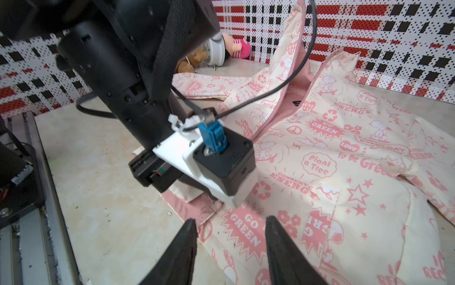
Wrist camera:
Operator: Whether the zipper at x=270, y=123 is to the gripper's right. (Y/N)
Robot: Y.
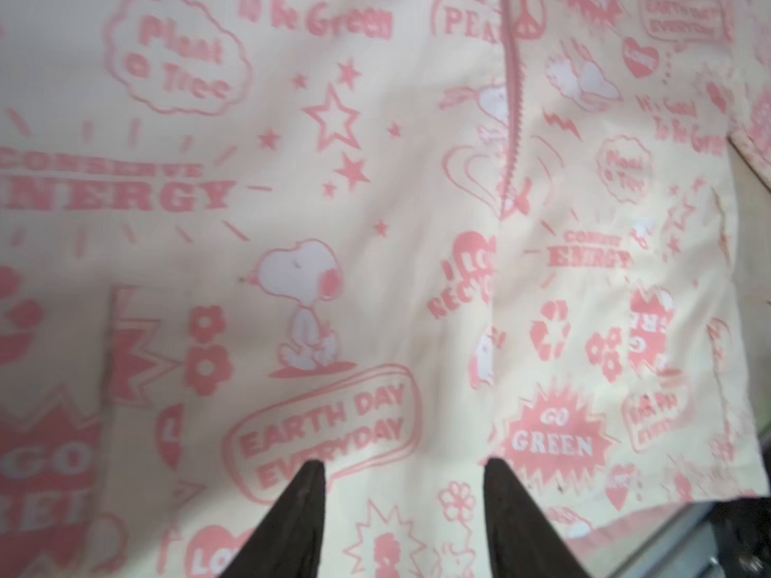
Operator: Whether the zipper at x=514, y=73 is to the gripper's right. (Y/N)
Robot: Y.
